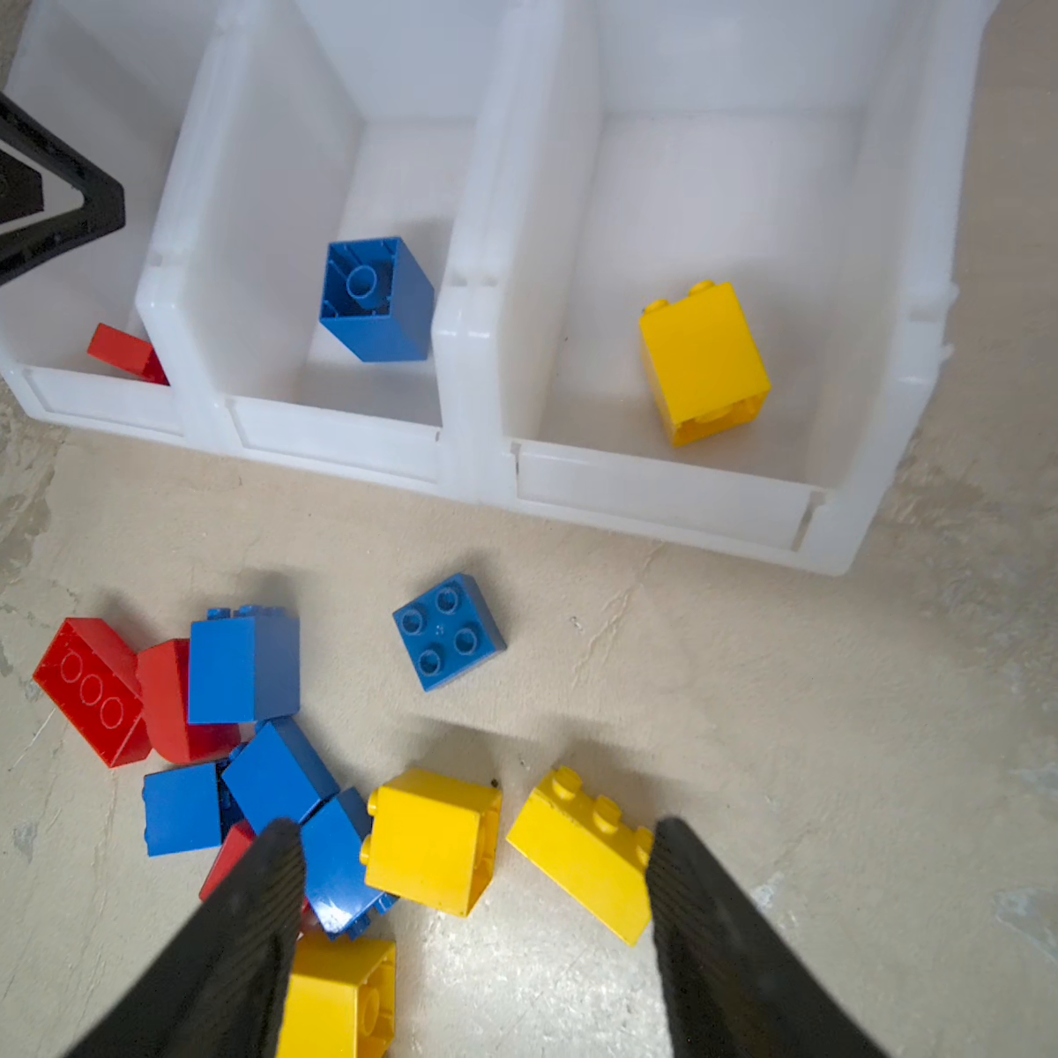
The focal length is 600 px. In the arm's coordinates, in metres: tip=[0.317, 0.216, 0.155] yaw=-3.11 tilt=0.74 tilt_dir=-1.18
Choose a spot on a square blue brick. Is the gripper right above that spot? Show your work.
Square blue brick: pixel (448, 632)
Going straight down, the gripper lands at: (587, 744)
Error right in the picture ≈ -0.050 m
Error up in the picture ≈ 0.040 m
Picture right, in the arm's axes = (cos(yaw), sin(yaw)) = (cos(-3.11), sin(-3.11)) = (-1.000, -0.032)
Picture up, in the arm's axes = (-sin(yaw), cos(yaw)) = (0.032, -1.000)
Move = error right * picture right + error up * picture up = -0.050 * (-1.000, -0.032) + 0.040 * (0.032, -1.000) = (0.051, -0.038) m
New position = tip + move = (0.317, 0.216) + (0.051, -0.038) = (0.368, 0.178) m
Distance to move = sqrt(0.051^2 + (-0.038)^2) = 0.064 m
Lined up (within 0.02 m)? 0.064 >= 0.02, so no
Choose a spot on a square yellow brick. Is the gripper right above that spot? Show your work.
Square yellow brick: pixel (430, 839)
Going straight down, the gripper lands at: (587, 744)
Error right in the picture ≈ -0.052 m
Error up in the picture ≈ -0.027 m
Picture right, in the arm's axes = (cos(yaw), sin(yaw)) = (cos(-3.11), sin(-3.11)) = (-1.000, -0.032)
Picture up, in the arm's axes = (-sin(yaw), cos(yaw)) = (0.032, -1.000)
Move = error right * picture right + error up * picture up = -0.052 * (-1.000, -0.032) + (-0.027) * (0.032, -1.000) = (0.051, 0.029) m
New position = tip + move = (0.317, 0.216) + (0.051, 0.029) = (0.368, 0.245) m
Distance to move = sqrt(0.051^2 + 0.029^2) = 0.059 m
Lined up (within 0.02 m)? 0.059 >= 0.02, so no
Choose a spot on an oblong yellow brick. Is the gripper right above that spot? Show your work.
Oblong yellow brick: pixel (584, 853)
Going straight down, the gripper lands at: (587, 744)
Error right in the picture ≈ 0.001 m
Error up in the picture ≈ -0.027 m
Picture right, in the arm's axes = (cos(yaw), sin(yaw)) = (cos(-3.11), sin(-3.11)) = (-1.000, -0.032)
Picture up, in the arm's axes = (-sin(yaw), cos(yaw)) = (0.032, -1.000)
Move = error right * picture right + error up * picture up = 0.001 * (-1.000, -0.032) + (-0.027) * (0.032, -1.000) = (-0.002, 0.027) m
New position = tip + move = (0.317, 0.216) + (-0.002, 0.027) = (0.315, 0.243) m
Distance to move = sqrt((-0.002)^2 + 0.027^2) = 0.027 m
Lined up (within 0.02 m)? 0.027 >= 0.02, so no
